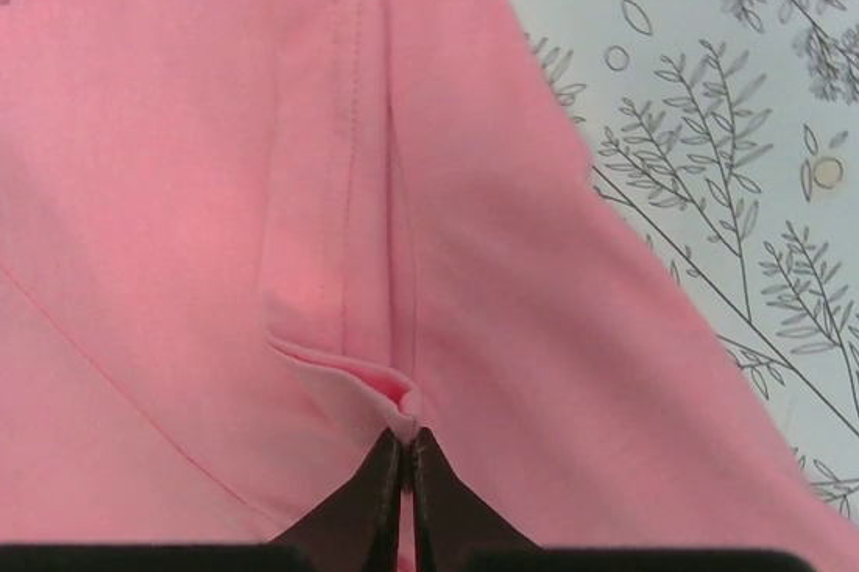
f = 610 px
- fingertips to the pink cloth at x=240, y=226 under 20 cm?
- Yes
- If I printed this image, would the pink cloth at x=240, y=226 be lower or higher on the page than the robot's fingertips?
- Higher
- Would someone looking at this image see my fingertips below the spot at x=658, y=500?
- No
